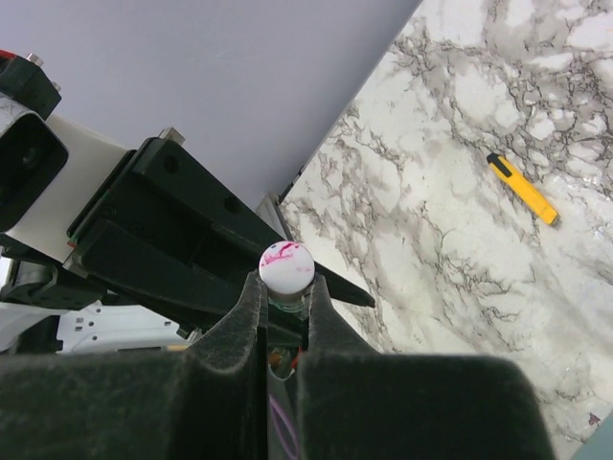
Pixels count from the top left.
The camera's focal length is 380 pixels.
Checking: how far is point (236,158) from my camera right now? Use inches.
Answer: Approx. 27.0 inches
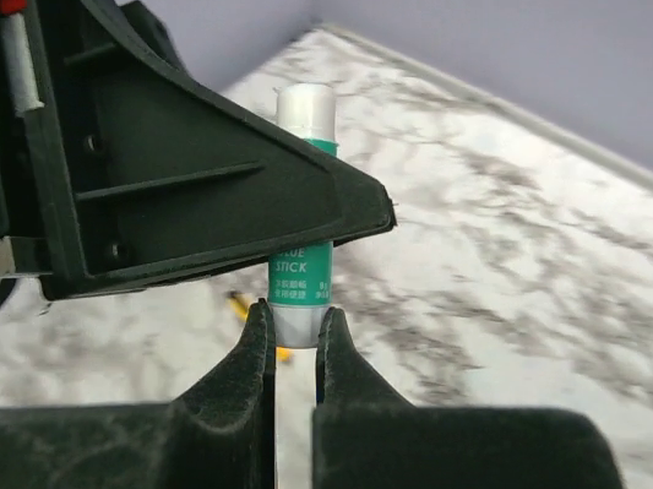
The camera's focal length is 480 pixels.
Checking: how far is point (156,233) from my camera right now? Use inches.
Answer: Approx. 5.3 inches
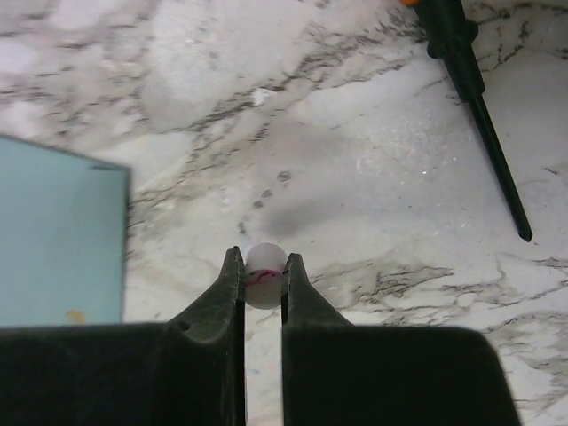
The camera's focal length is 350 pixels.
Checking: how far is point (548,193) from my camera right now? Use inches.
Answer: Approx. 6.3 inches
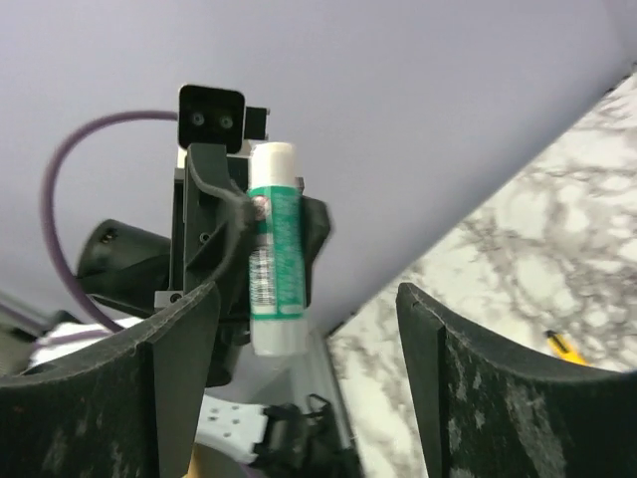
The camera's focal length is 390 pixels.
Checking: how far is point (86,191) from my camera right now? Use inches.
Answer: Approx. 24.3 inches
